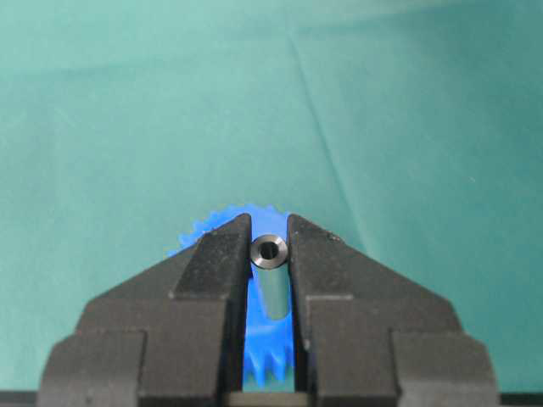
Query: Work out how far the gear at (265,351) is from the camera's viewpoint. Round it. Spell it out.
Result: Nine inches.
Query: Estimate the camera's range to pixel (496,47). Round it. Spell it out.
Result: Fourteen inches.
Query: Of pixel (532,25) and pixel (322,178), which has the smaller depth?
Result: Pixel (322,178).
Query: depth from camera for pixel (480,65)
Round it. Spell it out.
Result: Fourteen inches.
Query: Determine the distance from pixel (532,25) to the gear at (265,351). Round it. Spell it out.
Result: Twelve inches.
